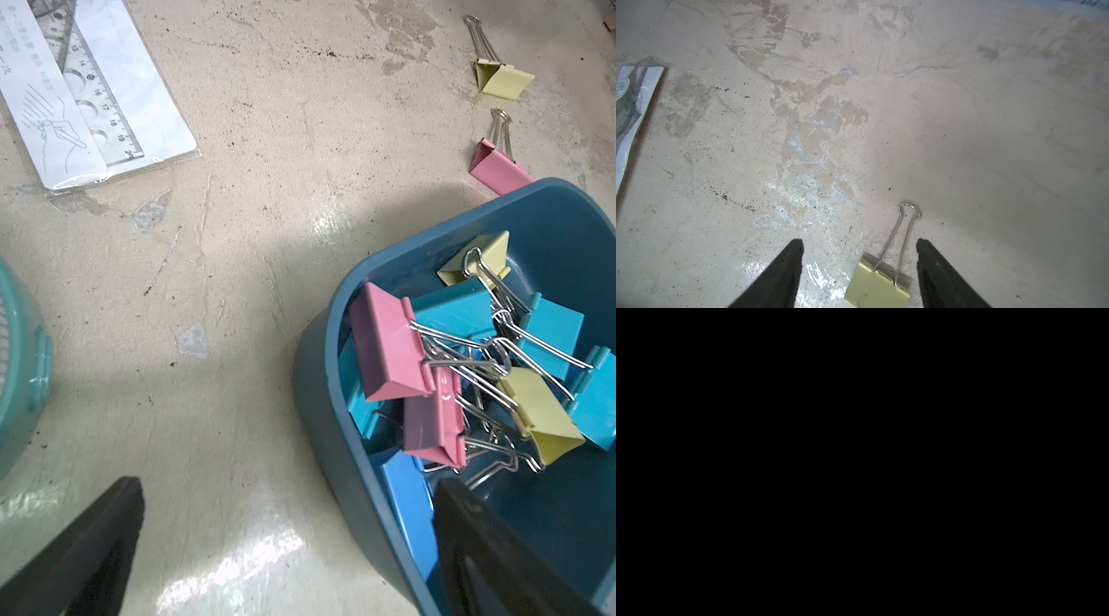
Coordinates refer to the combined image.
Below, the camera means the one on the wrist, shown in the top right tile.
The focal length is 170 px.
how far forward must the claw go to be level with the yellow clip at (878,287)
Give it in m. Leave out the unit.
0.031
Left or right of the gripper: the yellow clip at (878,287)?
right
